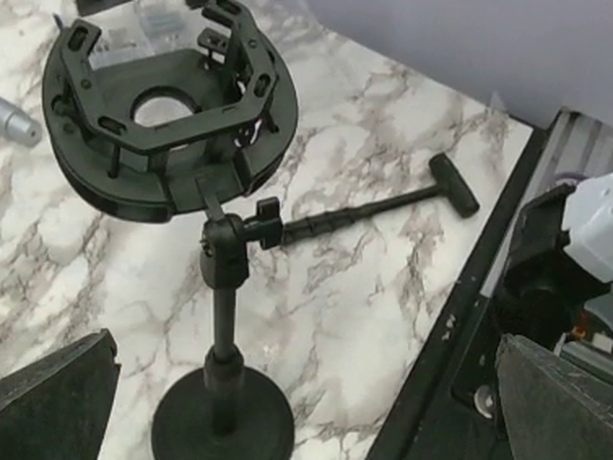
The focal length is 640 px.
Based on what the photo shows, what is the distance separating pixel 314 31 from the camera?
0.780 meters

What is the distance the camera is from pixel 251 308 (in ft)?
1.837

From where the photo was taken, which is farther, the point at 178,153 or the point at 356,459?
the point at 356,459

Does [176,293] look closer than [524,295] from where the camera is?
No

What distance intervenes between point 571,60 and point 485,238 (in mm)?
238

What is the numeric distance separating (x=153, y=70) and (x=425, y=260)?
0.368 m

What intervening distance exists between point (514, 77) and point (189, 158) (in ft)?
1.915

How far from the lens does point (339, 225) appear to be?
0.615 metres

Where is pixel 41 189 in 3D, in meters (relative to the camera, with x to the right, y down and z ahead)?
(-0.246, -0.037, 0.605)

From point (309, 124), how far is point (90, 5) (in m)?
0.347

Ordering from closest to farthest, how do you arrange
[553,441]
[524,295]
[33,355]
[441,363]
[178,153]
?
[553,441], [178,153], [524,295], [33,355], [441,363]

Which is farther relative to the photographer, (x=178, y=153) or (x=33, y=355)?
(x=33, y=355)

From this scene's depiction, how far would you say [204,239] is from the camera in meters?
0.274

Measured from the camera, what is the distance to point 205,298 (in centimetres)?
56.0

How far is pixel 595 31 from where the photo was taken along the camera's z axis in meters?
0.670

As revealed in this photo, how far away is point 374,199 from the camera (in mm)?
646

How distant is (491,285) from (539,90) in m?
0.280

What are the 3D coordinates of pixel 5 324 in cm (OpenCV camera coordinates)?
(-24.6, 7.7, 52.5)

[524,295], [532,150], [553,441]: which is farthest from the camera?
[532,150]

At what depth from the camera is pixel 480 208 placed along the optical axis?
654 mm

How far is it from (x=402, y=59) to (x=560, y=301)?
0.442 meters

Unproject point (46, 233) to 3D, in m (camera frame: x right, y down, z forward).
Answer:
(-0.232, 0.003, 0.579)

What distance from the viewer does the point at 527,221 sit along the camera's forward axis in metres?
0.502
